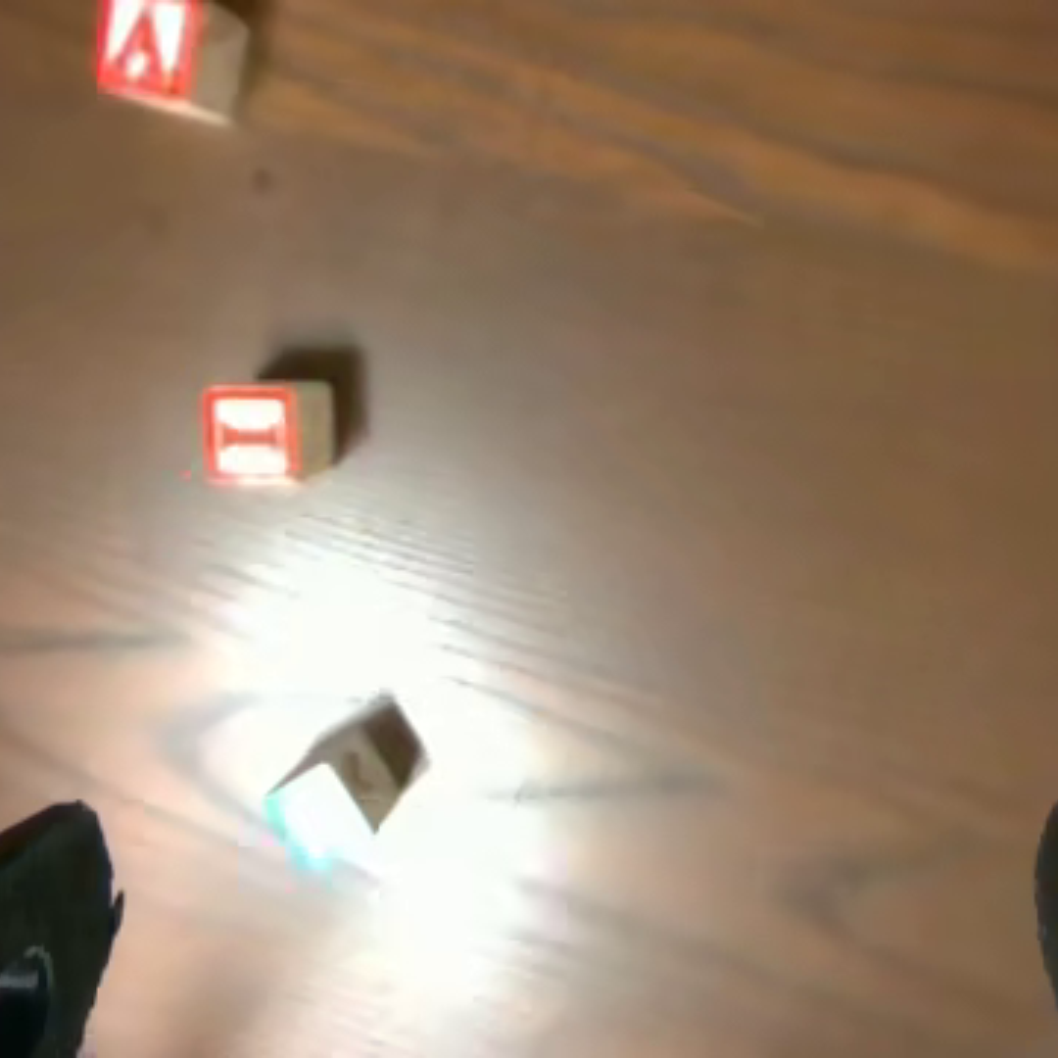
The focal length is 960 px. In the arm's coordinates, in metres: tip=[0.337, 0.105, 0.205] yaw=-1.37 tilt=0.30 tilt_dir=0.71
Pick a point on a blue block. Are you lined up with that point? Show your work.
Blue block: pixel (348, 780)
Going straight down, the gripper lands at: (661, 520)
Offset right in the image ≈ -0.102 m
Offset up in the image ≈ -0.088 m
Image right, in the arm's axes = (cos(yaw), sin(yaw)) = (cos(-1.37), sin(-1.37)) = (0.199, -0.980)
Image up, in the arm's axes = (-sin(yaw), cos(yaw)) = (0.980, 0.199)
Move = offset right × image right + offset up × image up = -0.102 × (0.199, -0.980) + (-0.088) × (0.980, 0.199) = (-0.107, 0.082) m
Target = tip + move = (0.337, 0.105) + (-0.107, 0.082) = (0.230, 0.187) m
Distance to move = √((-0.107)² + 0.082²) = 0.135 m
Lined up (within 0.02 m)? 0.135 ≥ 0.02, so no
